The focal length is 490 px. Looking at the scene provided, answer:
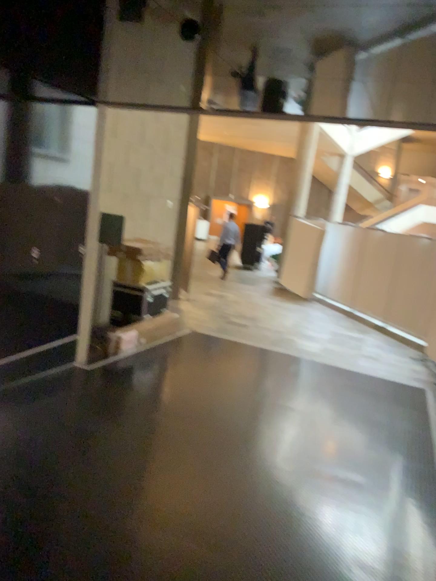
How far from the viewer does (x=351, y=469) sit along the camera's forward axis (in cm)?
385

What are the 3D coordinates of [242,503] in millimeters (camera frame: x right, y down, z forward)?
(158, 1416, 3199)

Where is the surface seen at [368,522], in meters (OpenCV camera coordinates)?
(0.97, 1.53, 3.18)

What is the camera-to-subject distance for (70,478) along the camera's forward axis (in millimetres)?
3176

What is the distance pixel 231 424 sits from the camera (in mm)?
4406

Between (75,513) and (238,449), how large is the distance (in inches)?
59.6

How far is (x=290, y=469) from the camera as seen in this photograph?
12.3 feet

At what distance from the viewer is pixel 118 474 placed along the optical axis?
331 cm

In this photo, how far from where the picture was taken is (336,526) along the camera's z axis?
309cm

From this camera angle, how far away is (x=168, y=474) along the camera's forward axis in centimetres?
342

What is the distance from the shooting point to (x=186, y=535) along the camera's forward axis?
9.16ft

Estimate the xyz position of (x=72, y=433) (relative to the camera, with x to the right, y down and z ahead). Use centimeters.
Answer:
(-115, 114, 383)

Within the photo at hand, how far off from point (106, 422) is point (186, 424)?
68 centimetres

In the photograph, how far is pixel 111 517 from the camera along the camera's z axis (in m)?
2.84
